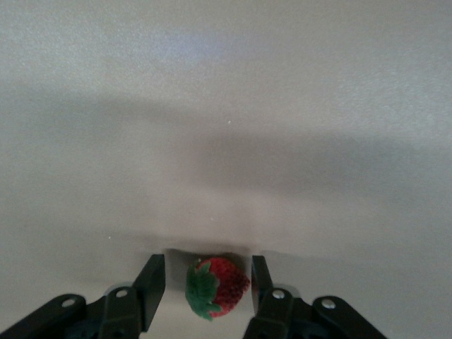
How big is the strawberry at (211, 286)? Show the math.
True size ≈ 3.2 cm
Opposite edges: (192, 309), (232, 263)
Size in pixels = √((232 - 192)² + (309 - 263)²) = 61 px
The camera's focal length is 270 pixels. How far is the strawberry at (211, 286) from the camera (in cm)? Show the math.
Depth = focal length × true size / size in pixels = 270 × 3.2 / 61 = 14.2 cm
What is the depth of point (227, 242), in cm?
16.1
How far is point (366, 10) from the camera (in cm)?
13.3
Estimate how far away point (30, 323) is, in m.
0.096
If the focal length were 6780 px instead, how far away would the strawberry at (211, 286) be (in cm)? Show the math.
Depth = focal length × true size / size in pixels = 6780 × 3.2 / 61 = 355.7 cm
